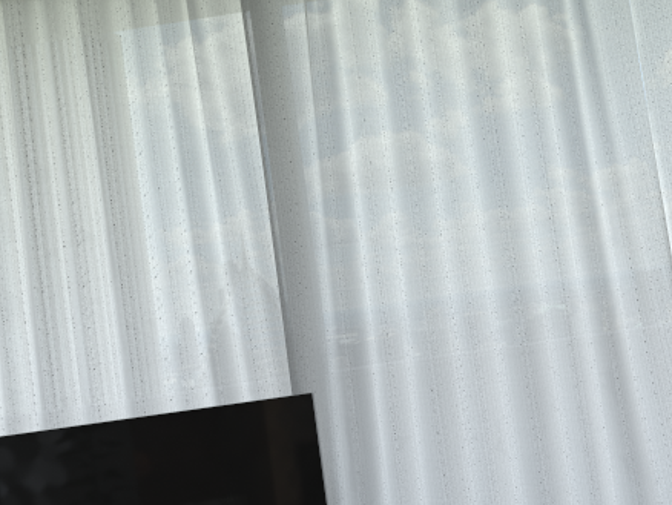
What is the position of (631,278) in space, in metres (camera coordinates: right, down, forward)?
(0.82, 0.07, 3.70)

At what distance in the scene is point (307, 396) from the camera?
98.8 inches

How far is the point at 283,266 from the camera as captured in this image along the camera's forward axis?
3876mm

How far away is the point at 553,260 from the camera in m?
3.75

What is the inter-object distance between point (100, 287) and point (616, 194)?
1.51 meters

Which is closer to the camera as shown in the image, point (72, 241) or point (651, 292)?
point (651, 292)

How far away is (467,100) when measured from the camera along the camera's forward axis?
12.6ft

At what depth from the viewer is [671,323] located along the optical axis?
3.70 meters

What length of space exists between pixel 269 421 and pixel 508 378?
1.42 meters

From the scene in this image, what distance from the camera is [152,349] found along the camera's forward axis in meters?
3.97

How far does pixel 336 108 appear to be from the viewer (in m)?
3.84

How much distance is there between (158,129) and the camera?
397cm

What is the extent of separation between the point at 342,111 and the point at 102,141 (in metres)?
0.69

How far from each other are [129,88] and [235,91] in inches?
13.0

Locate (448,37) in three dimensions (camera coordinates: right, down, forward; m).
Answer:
(0.32, -0.62, 3.86)

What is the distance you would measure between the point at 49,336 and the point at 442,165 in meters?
1.22

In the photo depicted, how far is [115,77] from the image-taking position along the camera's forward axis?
158 inches

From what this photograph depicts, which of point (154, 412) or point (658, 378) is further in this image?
point (154, 412)

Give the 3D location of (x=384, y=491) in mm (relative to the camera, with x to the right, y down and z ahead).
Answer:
(139, 673, 3847)

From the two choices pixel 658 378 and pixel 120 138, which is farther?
pixel 120 138

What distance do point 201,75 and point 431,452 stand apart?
125cm
